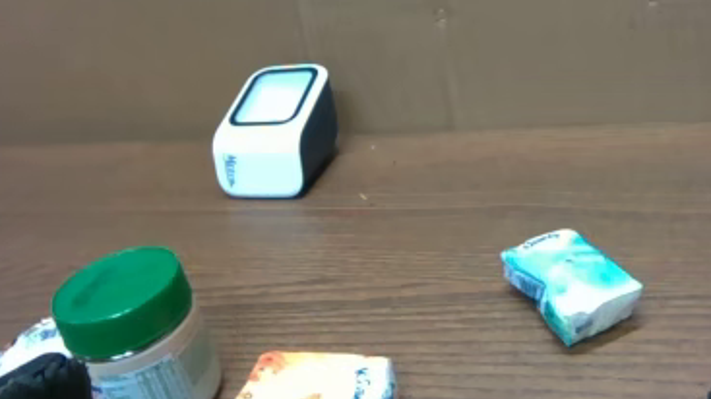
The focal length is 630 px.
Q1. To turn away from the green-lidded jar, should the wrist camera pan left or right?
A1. right

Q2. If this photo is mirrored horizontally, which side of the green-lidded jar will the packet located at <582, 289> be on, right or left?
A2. left

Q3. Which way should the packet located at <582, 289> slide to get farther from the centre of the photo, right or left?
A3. right

